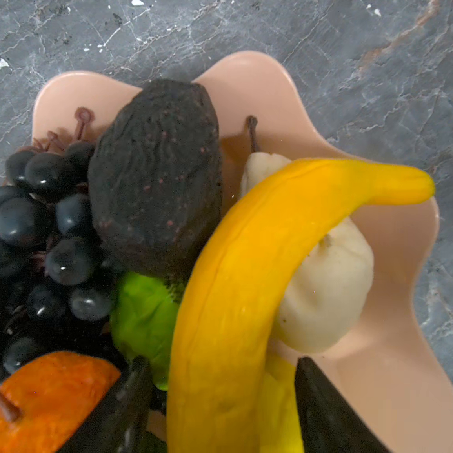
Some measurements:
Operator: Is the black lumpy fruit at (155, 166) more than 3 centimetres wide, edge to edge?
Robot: Yes.
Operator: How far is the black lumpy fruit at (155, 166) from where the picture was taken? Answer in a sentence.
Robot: Along the camera's viewing axis, the black lumpy fruit at (155, 166) is 8.7 centimetres out.
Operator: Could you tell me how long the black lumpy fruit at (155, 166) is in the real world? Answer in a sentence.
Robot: The real-world length of the black lumpy fruit at (155, 166) comes to approximately 8.0 centimetres.
